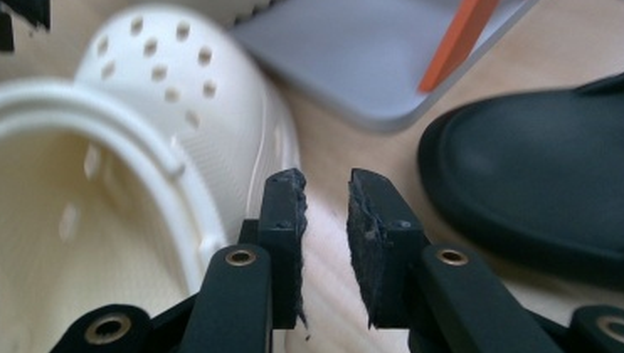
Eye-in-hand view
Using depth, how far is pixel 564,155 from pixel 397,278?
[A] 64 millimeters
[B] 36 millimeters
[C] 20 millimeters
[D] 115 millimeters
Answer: D
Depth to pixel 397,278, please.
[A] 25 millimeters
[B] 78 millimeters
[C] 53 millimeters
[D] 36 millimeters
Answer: B
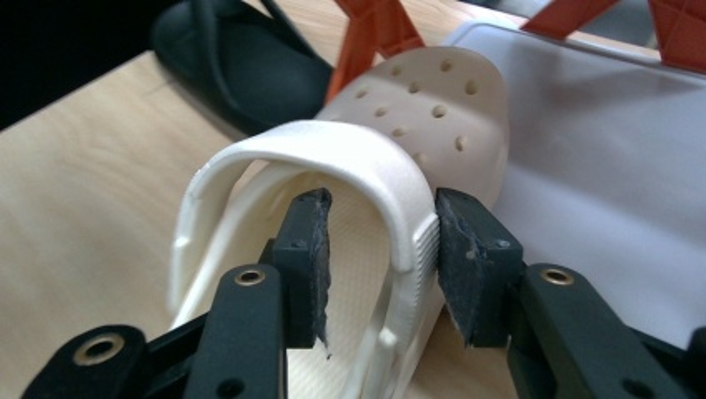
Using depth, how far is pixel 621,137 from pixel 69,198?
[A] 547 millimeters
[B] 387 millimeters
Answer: B
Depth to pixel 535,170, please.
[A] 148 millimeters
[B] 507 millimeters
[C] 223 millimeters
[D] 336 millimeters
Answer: C
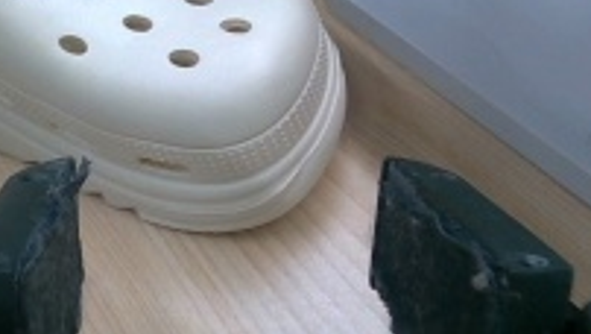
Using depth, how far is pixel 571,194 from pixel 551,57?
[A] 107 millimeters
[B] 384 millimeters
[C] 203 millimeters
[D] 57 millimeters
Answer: D
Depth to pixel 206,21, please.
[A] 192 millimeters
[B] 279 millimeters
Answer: A
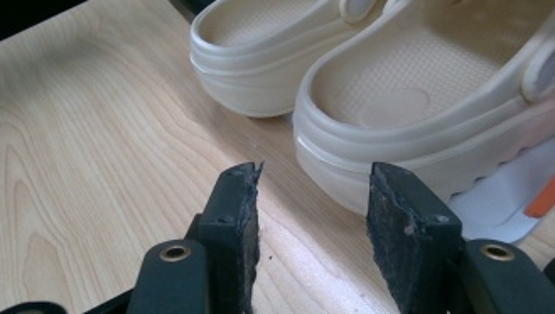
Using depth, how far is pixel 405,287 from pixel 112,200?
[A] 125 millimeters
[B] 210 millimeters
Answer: B
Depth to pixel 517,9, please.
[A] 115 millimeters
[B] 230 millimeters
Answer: B
